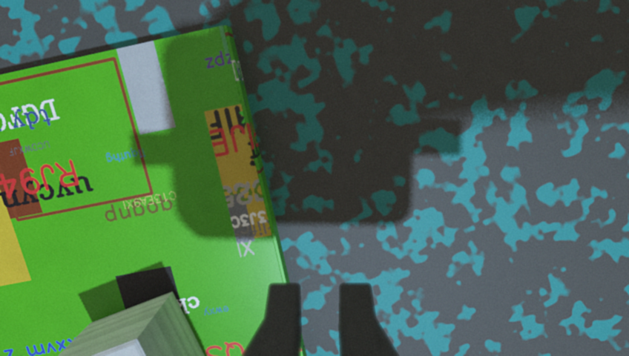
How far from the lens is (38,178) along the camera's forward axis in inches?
6.63

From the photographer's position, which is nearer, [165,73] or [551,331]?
[165,73]

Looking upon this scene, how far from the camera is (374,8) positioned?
16.2 cm

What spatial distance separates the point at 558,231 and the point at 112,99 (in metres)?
0.167

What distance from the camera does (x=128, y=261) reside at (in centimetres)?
17.4

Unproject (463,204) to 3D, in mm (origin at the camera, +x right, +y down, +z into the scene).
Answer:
(55, 10, 174)

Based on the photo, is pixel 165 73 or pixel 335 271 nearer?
pixel 165 73

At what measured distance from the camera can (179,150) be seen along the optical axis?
16.5 cm

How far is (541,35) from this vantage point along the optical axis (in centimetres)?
16.2

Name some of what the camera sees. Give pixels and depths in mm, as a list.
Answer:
- book (134, 195): 168 mm

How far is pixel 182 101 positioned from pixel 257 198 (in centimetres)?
4.2

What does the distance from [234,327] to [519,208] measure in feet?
0.376

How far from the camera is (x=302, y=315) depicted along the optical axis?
0.185 metres

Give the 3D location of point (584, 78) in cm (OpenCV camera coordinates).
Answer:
(9.4, -3.5, 16.4)

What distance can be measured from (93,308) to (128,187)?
50mm

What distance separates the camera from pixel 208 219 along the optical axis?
169 millimetres

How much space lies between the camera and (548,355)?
18.5cm
